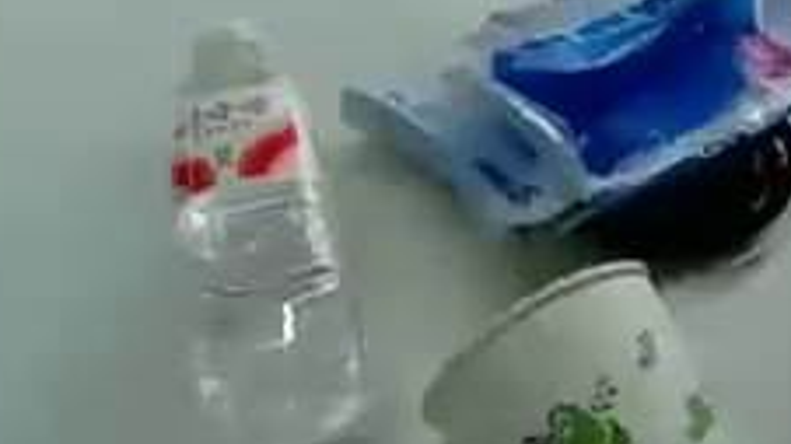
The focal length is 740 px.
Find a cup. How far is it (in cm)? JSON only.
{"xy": [579, 414], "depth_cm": 16.7}
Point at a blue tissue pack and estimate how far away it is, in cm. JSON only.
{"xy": [579, 99], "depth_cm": 25.5}
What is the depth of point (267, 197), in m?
0.214
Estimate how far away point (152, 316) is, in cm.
24.5
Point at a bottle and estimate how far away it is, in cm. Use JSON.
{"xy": [278, 347], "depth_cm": 20.7}
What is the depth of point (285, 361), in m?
0.209
